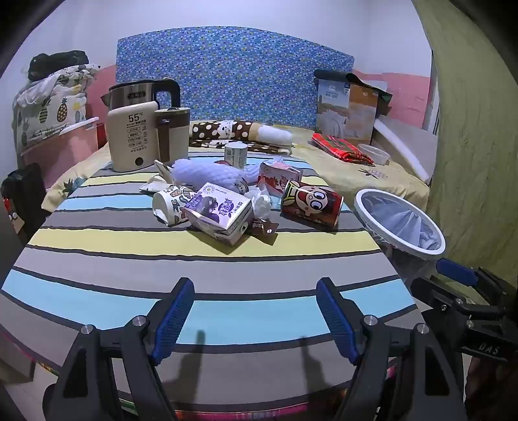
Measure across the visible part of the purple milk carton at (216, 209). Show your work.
True size ≈ 7.7 cm
Endpoints: (193, 197), (247, 227)
Size in pixels = √((247 - 193)² + (227 - 197)²) = 62 px
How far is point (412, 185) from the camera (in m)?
0.801
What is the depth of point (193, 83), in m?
1.144
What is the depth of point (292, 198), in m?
0.278
